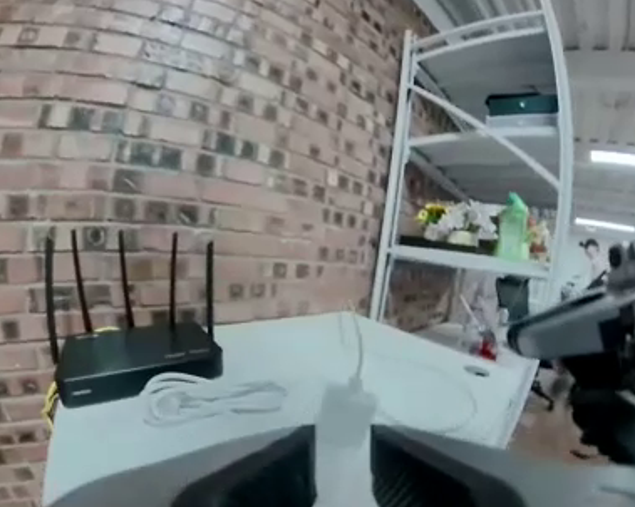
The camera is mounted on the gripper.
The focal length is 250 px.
Prompt: depth from camera for point [429, 298]
Response: The estimated depth of point [429, 298] from the camera is 50.9 inches.

Prompt: Nearer to camera: point [446, 86], or point [518, 129]?
Response: Between point [446, 86] and point [518, 129], the one more in the foreground is point [518, 129].

Prompt: Is point [146, 266] more remote from the camera than point [464, 184]?
Response: no

Prompt: Of point [416, 276] and point [322, 308], which one is farther from the camera?
Response: When point [322, 308] and point [416, 276] are compared by camera distance, the farther is point [416, 276].

Prompt: Calculate the distance from point [416, 276] to point [446, 86].
Response: Going straight from point [416, 276] to point [446, 86] covers 36.3 inches.

